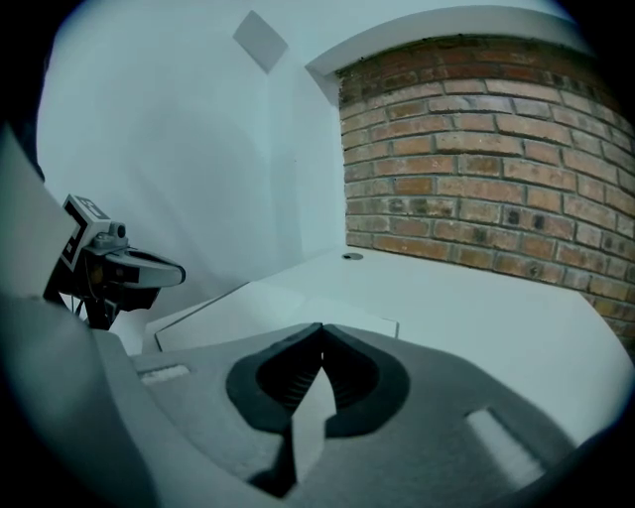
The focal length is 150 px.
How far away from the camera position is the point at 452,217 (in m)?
0.311

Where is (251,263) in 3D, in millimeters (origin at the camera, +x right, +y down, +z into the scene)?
(-239, 52, 508)

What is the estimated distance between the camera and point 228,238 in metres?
0.440

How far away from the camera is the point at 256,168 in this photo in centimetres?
45.3

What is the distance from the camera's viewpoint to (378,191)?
17.27 inches

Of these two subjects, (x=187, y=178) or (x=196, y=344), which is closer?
(x=196, y=344)

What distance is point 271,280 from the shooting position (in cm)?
34.0

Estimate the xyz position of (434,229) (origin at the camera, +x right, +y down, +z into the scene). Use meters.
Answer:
(0.319, -0.053, 0.353)

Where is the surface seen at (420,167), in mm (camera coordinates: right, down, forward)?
(279, -225, 336)

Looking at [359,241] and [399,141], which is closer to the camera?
[399,141]

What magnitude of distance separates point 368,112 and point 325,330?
60.1 cm

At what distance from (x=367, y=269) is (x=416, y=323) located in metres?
0.193

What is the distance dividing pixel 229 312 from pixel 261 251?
0.320 meters

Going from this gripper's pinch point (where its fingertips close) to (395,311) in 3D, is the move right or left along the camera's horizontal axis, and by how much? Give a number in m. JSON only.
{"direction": "right", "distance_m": 0.129}

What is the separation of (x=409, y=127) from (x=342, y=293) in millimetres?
482

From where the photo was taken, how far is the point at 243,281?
50.0 cm

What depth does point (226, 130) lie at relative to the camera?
0.354 meters

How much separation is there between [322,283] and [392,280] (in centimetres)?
15.2

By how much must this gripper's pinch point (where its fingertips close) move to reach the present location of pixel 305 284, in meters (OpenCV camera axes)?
(-0.022, 0.023, 0.209)

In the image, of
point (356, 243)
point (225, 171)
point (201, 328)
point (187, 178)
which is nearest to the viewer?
point (201, 328)

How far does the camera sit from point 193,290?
38.4 centimetres

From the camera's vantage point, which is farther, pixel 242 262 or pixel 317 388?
pixel 242 262

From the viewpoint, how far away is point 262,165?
463 mm

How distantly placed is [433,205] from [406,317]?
31.9 centimetres

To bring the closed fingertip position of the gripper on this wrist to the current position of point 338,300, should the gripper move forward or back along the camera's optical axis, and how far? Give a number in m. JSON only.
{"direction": "forward", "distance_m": 0.149}

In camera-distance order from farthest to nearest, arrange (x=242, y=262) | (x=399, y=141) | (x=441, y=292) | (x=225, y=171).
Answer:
(x=242, y=262) > (x=225, y=171) > (x=399, y=141) > (x=441, y=292)

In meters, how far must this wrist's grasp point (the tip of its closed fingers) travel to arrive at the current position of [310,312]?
0.130
